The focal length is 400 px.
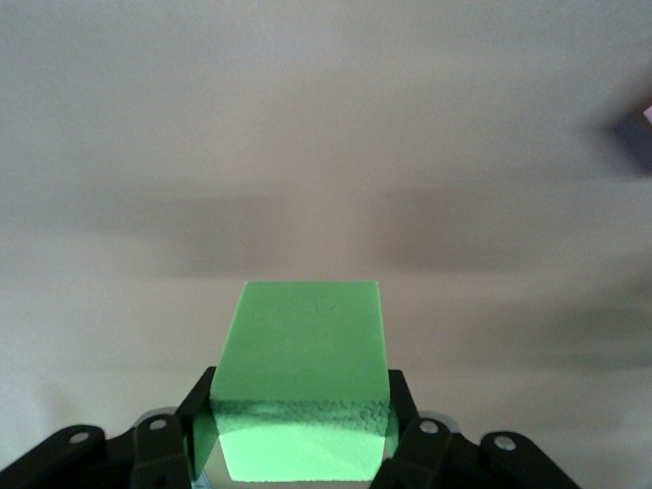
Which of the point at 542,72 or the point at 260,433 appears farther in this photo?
the point at 542,72

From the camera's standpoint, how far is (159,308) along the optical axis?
35.6 cm

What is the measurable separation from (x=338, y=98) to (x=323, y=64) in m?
0.022

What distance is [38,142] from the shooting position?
26.4cm

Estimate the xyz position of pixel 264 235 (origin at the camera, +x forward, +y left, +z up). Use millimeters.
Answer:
(306, 50, 10)

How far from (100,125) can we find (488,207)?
273 mm

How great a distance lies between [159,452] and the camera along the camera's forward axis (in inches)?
3.79

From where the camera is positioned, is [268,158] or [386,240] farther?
[386,240]

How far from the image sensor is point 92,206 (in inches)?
11.56

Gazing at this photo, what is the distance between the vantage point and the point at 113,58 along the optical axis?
23.3cm

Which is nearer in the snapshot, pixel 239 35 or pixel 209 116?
pixel 239 35

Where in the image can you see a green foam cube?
(303, 391)

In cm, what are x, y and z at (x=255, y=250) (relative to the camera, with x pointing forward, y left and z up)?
(31.5, 5.9, -0.1)

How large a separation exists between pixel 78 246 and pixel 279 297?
23.5 centimetres

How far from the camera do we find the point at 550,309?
0.347 metres

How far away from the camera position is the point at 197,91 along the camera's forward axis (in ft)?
0.798

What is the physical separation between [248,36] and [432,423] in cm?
21.9

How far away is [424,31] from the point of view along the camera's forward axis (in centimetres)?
22.1
